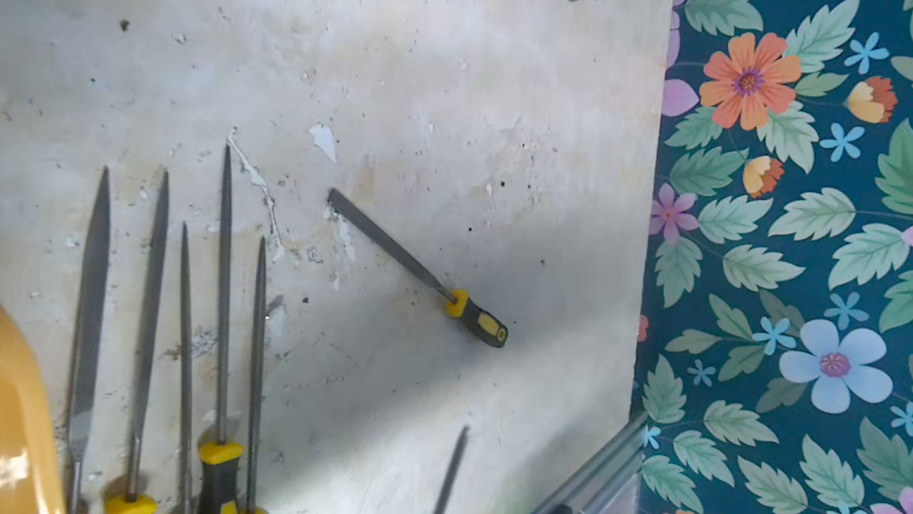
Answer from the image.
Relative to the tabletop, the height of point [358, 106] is 0 in.
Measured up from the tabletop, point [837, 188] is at 6 in.
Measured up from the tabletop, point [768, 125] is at 3 in.
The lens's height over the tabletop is 8 in.
